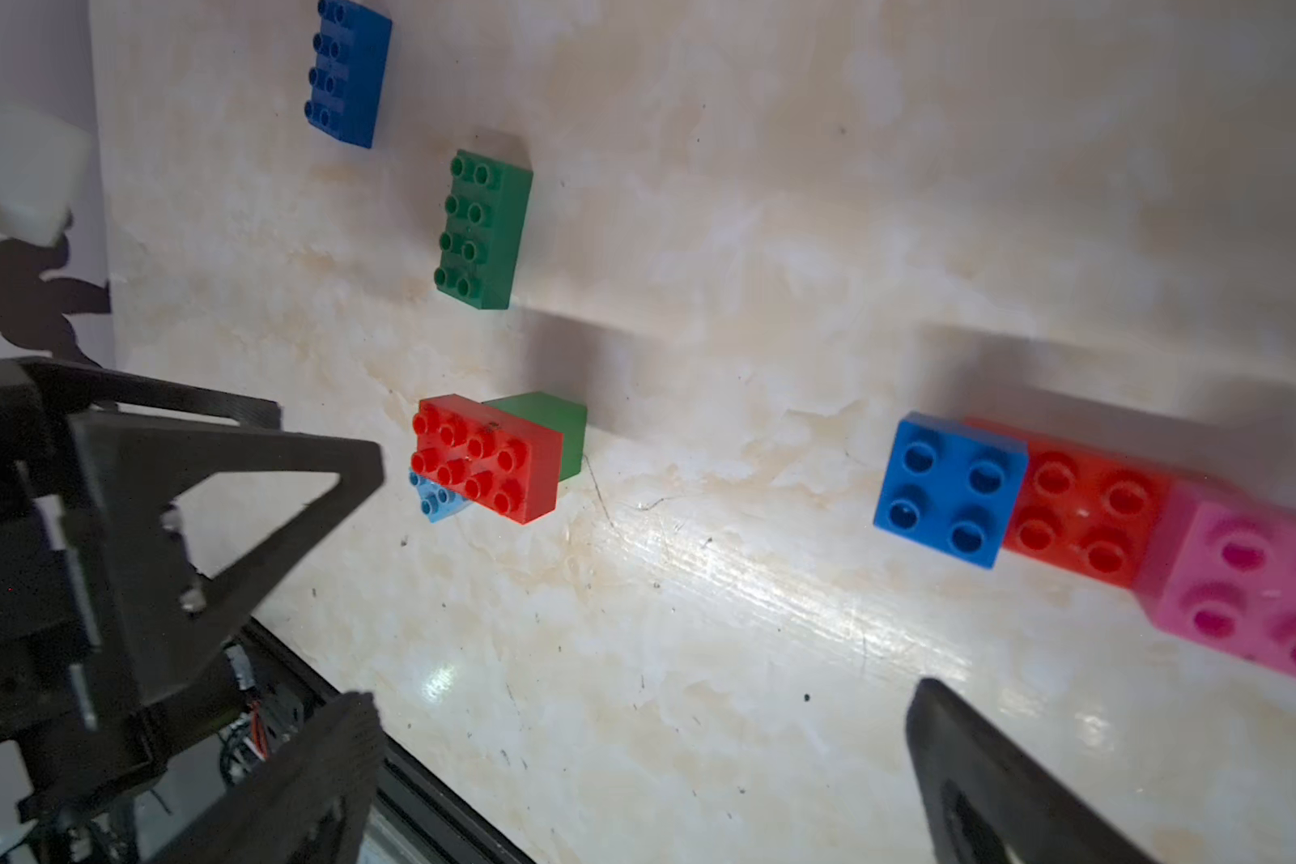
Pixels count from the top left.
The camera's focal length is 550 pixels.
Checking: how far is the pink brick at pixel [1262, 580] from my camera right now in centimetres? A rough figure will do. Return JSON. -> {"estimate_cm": 12}
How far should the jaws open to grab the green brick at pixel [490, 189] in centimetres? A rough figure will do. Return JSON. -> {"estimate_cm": 4}
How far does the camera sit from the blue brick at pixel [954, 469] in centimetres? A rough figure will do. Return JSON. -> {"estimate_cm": 15}
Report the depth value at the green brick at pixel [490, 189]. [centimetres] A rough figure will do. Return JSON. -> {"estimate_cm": 25}
